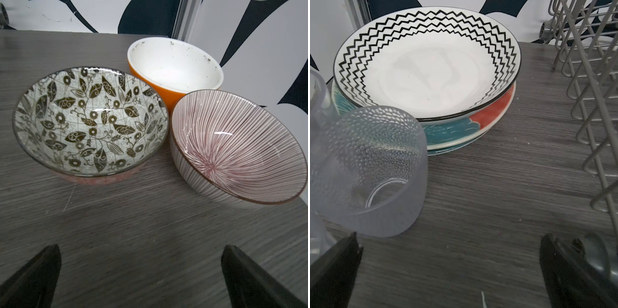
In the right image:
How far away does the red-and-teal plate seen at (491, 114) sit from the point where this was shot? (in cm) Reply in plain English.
From the viewpoint of this photo, the red-and-teal plate seen at (491, 114) is 18.0 cm away.
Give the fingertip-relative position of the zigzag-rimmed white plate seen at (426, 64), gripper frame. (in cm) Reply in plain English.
The displacement from the fingertips to the zigzag-rimmed white plate seen at (426, 64) in the end-effector frame is 2.5 cm left, 5.0 cm up and 21.7 cm forward.
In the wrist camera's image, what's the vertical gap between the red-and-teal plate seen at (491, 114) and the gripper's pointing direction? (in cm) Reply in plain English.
The up/down move of the end effector in its own frame that lines it up with the red-and-teal plate seen at (491, 114) is 2.4 cm up.
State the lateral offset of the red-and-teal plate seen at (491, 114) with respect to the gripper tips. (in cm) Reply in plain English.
The sideways correction needed to align the end effector with the red-and-teal plate seen at (491, 114) is 4.2 cm right.
